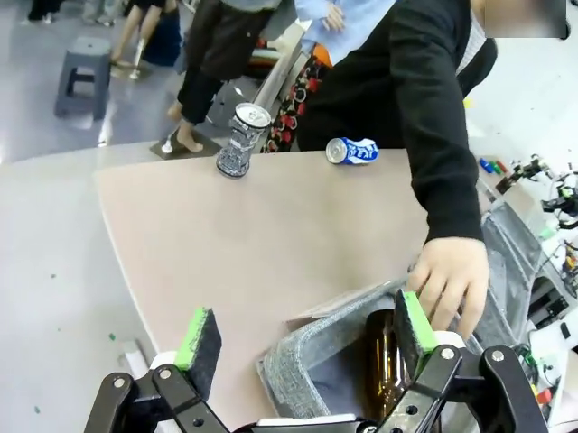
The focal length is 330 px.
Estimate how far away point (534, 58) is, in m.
2.185
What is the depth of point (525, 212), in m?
1.895
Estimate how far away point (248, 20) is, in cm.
117.7
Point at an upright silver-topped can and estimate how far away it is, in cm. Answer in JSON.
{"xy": [240, 141], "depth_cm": 45.8}
